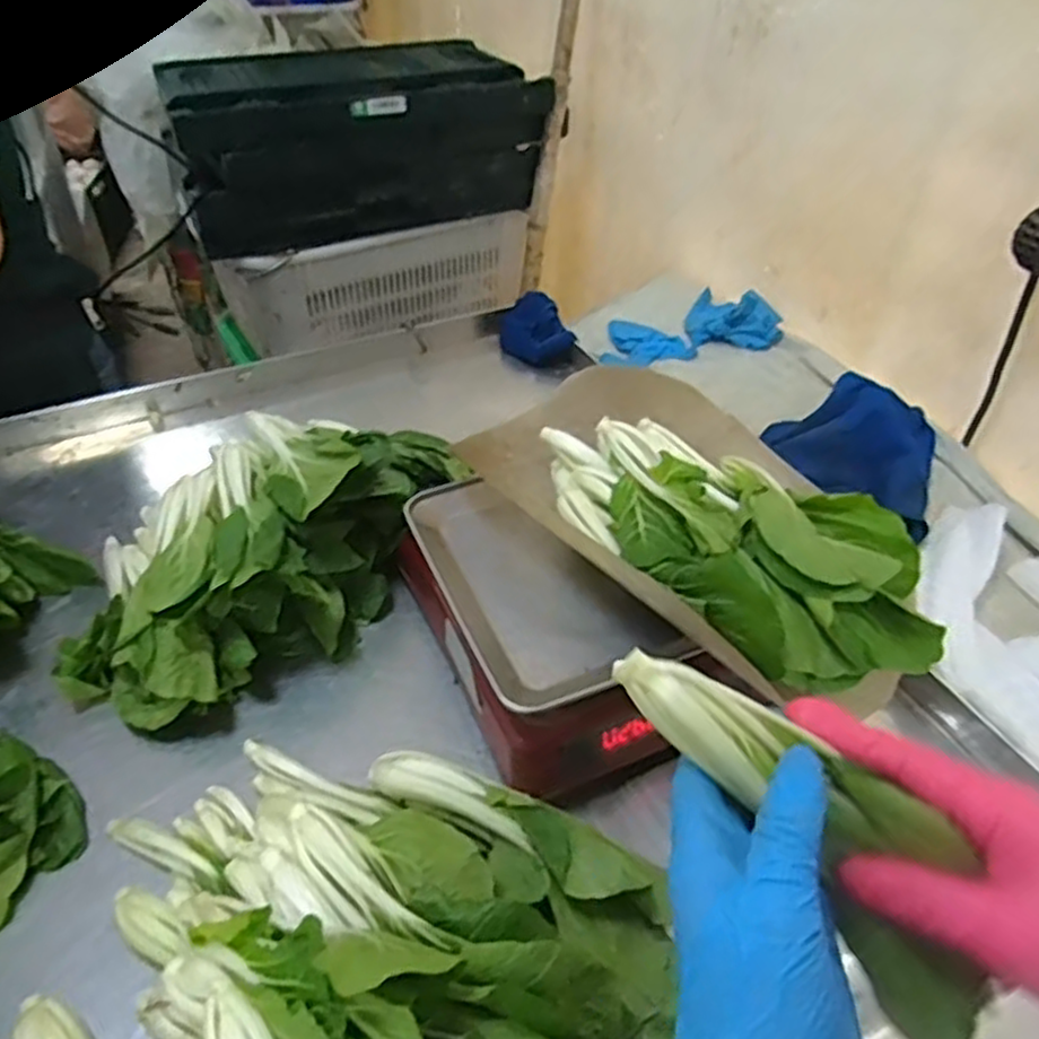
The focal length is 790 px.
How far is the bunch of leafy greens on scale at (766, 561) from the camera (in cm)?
57.4
